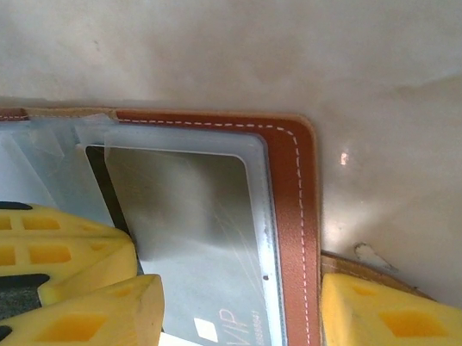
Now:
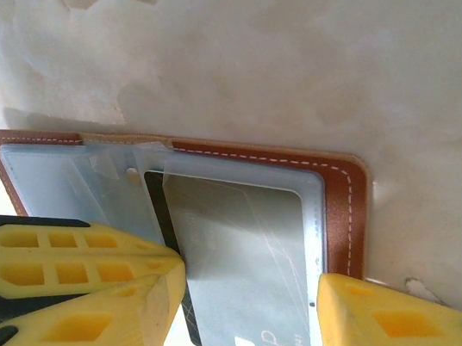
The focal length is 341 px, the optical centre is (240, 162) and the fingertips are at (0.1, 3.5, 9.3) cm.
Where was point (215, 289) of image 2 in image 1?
[169, 269]
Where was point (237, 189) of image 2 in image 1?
[180, 159]
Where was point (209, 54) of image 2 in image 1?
[141, 12]
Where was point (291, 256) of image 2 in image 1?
[241, 228]
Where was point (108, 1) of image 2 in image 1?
out of view
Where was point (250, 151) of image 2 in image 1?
[194, 116]
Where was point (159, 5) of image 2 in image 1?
out of view
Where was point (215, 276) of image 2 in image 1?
[168, 255]
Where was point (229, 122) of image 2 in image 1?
[168, 86]
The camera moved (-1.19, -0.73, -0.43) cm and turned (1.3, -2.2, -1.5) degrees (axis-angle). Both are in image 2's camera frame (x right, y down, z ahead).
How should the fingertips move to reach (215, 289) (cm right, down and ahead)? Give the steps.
Match in image 1: (169, 269)
Lens distortion: small
With the camera's turn undone = (169, 269) rotated by (-1.3, 2.2, 1.5) degrees = (179, 275)
Shift in x = 179 - 215 = -36 px
Pixels from centre = 179 - 240 = -61 px
Depth = (focal length * move right - pixels from centre * move ahead) / shift = (341 * (-1.19) - (-61) * (-0.43)) / (-36) = (-405.79 - 26.23) / (-36) = -432.02 / (-36) = 12.0 cm
Right of the camera = (x - centre x) * depth / focal length = (215 - 240) * 12.0 / 341 = -0.9 cm
Down from the camera = (y - centre y) * depth / focal length = (289 - 162) * 12.0 / 341 = 4.5 cm
Offset = (right, down, depth) - fingertips = (-0.9, 4.5, 12.0) - (0.1, 3.5, 9.3) = (-1.0, 1.0, 2.7) cm
Would the fingertips close on that exact spot? no
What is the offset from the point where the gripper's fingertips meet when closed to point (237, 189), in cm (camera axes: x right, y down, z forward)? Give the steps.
Match in image 1: (180, 159)
Lens distortion: small
With the camera's turn undone = (180, 159) rotated by (-1.3, 2.2, 1.5) degrees = (193, 165)
Shift in x = 193 - 237 = -44 px
Pixels from centre = 193 - 240 = -47 px
Depth = (focal length * move right - pixels from centre * move ahead) / shift = (341 * (-1.19) - (-47) * (-0.43)) / (-44) = (-405.79 - 20.21) / (-44) = -426 / (-44) = 9.7 cm
Right of the camera = (x - centre x) * depth / focal length = (237 - 240) * 9.7 / 341 = -0.1 cm
Down from the camera = (y - centre y) * depth / focal length = (189 - 162) * 9.7 / 341 = 0.8 cm
Offset = (right, down, depth) - fingertips = (-0.1, 0.8, 9.7) - (0.1, 3.5, 9.3) = (-0.2, -2.7, 0.4) cm
Would the fingertips close on that exact spot? no
